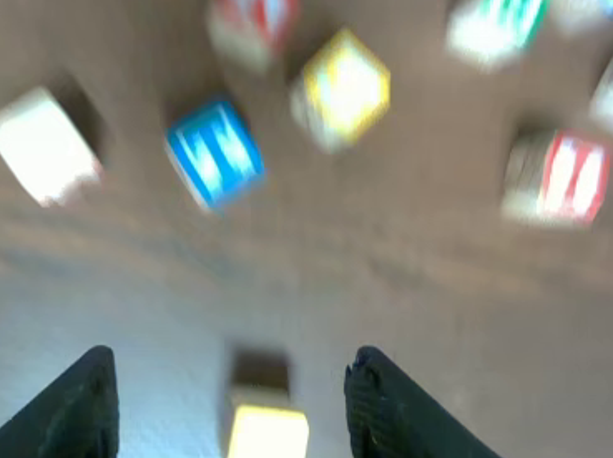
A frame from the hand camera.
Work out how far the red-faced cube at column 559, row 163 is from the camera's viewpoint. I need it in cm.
25
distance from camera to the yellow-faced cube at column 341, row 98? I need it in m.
0.23
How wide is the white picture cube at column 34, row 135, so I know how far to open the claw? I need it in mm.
31
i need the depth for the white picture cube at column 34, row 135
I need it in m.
0.21
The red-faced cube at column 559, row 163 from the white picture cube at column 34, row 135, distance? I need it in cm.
23
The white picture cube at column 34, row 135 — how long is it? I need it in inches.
2
